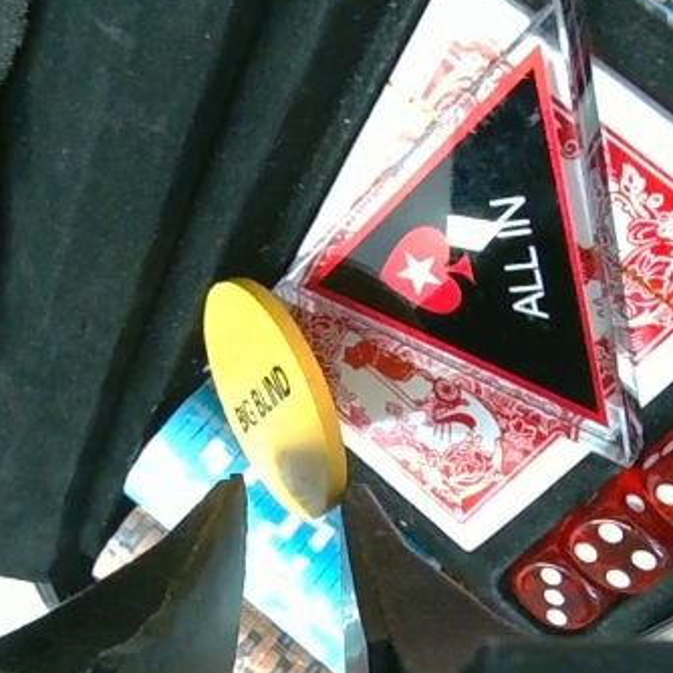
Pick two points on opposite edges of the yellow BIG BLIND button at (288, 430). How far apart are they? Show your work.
Actual size ≈ 4.4 cm
Opposite edges: (228, 281), (322, 515)
Size in the image = √((322 − 228)² + (515 − 281)²) = 252 px
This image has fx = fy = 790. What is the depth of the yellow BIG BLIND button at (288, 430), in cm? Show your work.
Distance from the camera = focal length × actual size ÷ size in the image = 790 × 4.4 ÷ 252 = 13.8 cm
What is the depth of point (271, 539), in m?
0.171
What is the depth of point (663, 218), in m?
0.113
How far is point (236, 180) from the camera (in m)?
0.130
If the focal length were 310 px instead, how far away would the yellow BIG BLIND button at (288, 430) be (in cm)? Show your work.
Distance from the camera = focal length × actual size ÷ size in the image = 310 × 4.4 ÷ 252 = 5.4 cm
